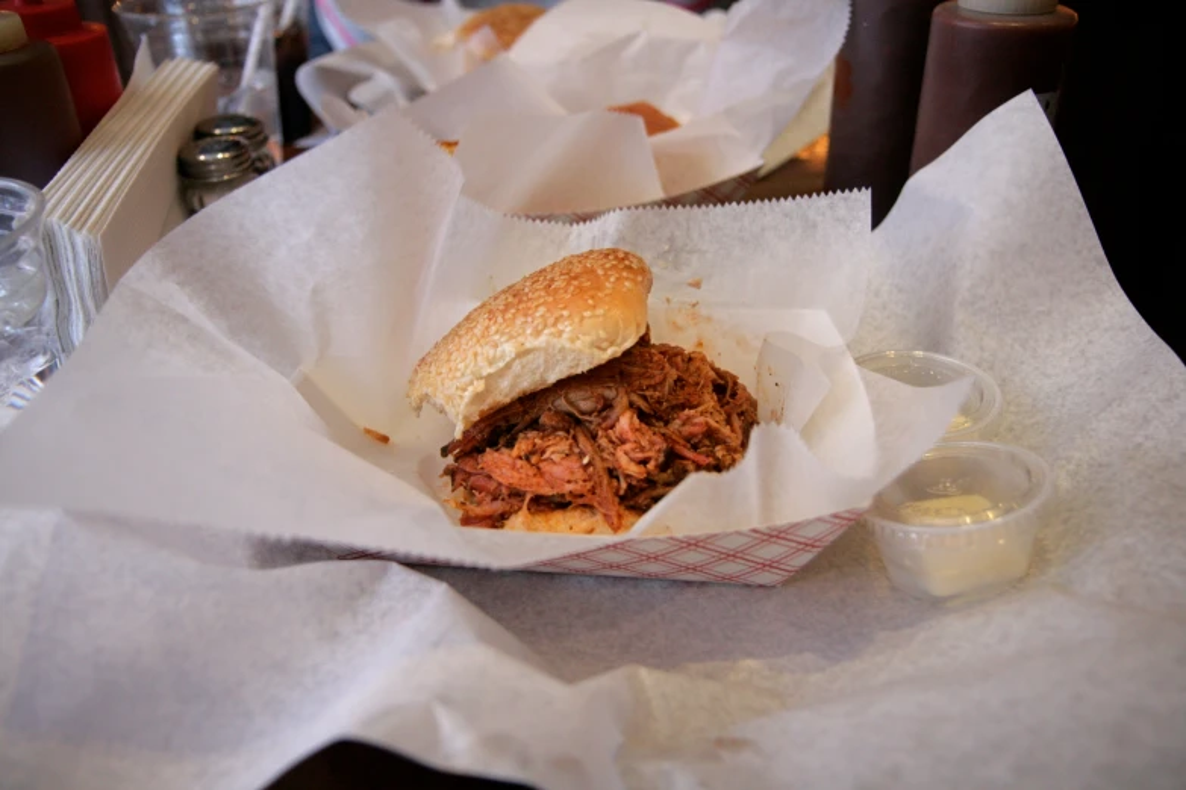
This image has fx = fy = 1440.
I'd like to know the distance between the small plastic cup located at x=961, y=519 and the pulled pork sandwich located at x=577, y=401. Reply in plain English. Estimated: 13.8 centimeters.
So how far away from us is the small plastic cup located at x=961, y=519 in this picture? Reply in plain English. Somewhere near 46.3 centimeters.
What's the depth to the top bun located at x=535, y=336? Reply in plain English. About 49.9 centimeters.
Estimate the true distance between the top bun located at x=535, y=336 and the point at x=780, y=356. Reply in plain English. Around 9.7 centimeters.
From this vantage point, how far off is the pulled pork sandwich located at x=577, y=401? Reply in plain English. 51.1 centimeters, roughly.
